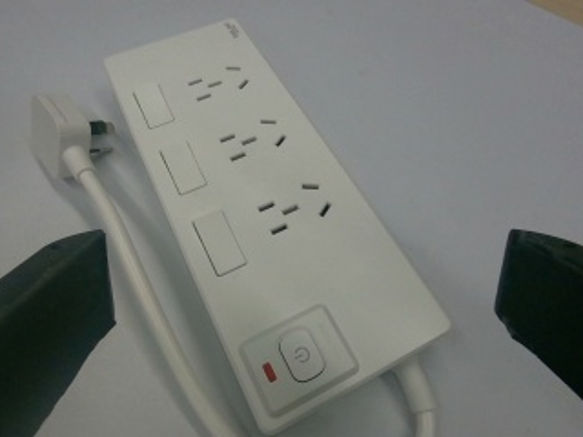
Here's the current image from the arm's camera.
Prompt: Listing the plug and the power button near (299, 350) by position from left to right, someone accidentally reversed the order. Which ended up first, the power button near (299, 350) or the plug?
Response: the power button

Prompt: If the gripper were directly over the power button near (299, 350) but should be over the plug, which way should it shift to correct the error, left or right?
Response: left

